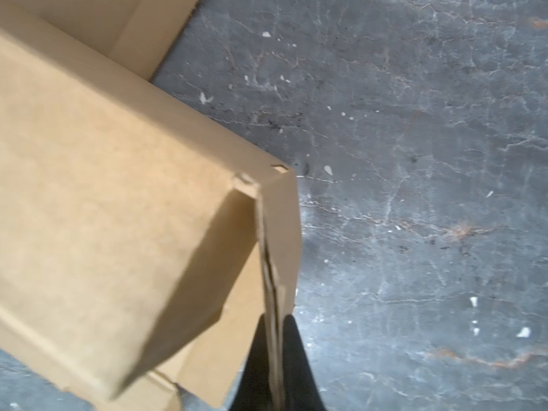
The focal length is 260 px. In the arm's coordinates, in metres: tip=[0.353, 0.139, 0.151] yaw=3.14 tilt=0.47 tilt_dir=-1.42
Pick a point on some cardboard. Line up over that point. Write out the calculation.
Cardboard: pixel (100, 210)
Going straight down, the gripper lands at: (288, 235)
Offset right in the image ≈ -0.040 m
Offset up in the image ≈ 0.044 m
Image right, in the arm's axes = (cos(yaw), sin(yaw)) = (cos(3.14), sin(3.14)) = (-1.000, 0.002)
Image up, in the arm's axes = (-sin(yaw), cos(yaw)) = (-0.002, -1.000)
Move = offset right × image right + offset up × image up = -0.040 × (-1.000, 0.002) + 0.044 × (-0.002, -1.000) = (0.040, -0.044) m
New position = tip + move = (0.353, 0.139) + (0.040, -0.044) = (0.393, 0.095) m
Distance to move = √(0.040² + (-0.044)²) = 0.059 m
Lined up already (within 0.02 m)? 0.059 ≥ 0.02, so no
